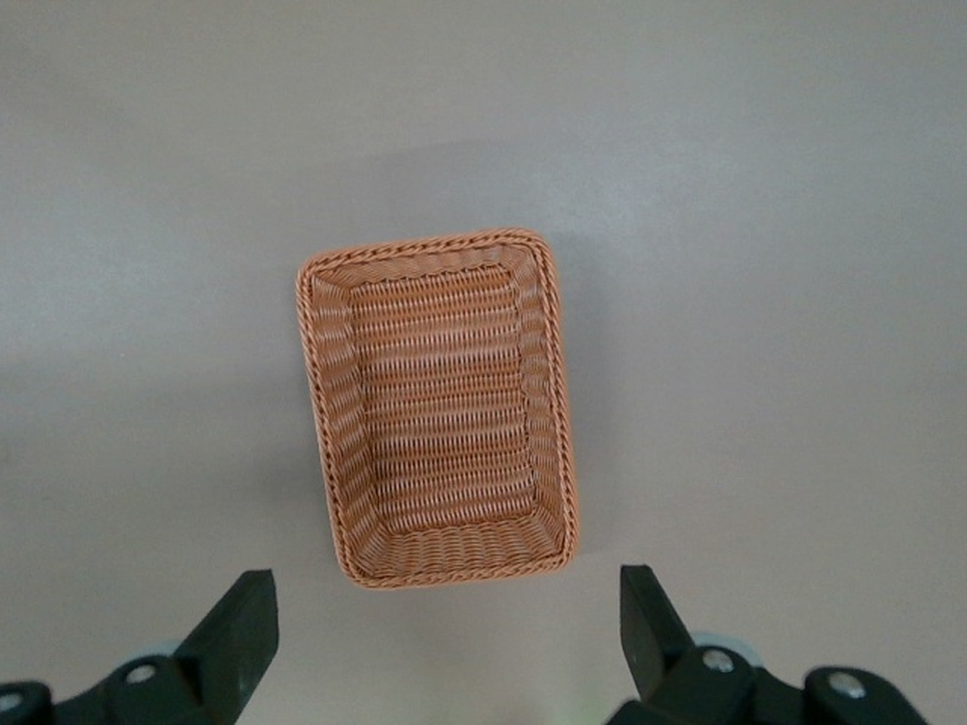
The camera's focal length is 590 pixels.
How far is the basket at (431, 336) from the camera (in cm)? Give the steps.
True size ≈ 34.3 cm
Edges: (420, 239), (463, 580)
Size in pixels = sqrt((463 - 420)^2 + (580 - 239)^2) = 344 px
Distance = focal length * true size / size in pixels = 590 * 34.3 / 344 = 58.8 cm
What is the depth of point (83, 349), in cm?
62.8
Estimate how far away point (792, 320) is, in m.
0.599
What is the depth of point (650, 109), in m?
0.573
